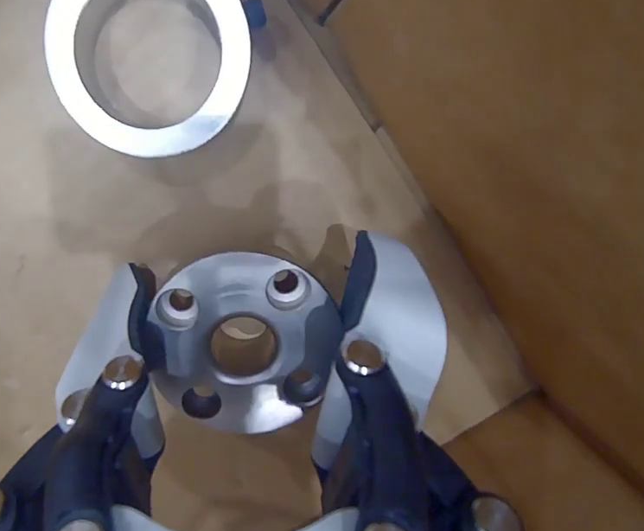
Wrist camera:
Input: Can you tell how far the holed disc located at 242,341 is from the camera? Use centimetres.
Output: 12.0 cm
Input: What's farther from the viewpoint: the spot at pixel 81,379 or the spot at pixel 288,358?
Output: the spot at pixel 288,358
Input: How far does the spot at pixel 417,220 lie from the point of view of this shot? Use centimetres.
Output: 13.0 cm
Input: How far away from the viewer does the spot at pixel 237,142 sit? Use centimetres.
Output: 11.3 cm
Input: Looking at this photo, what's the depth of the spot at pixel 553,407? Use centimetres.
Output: 15.2 cm
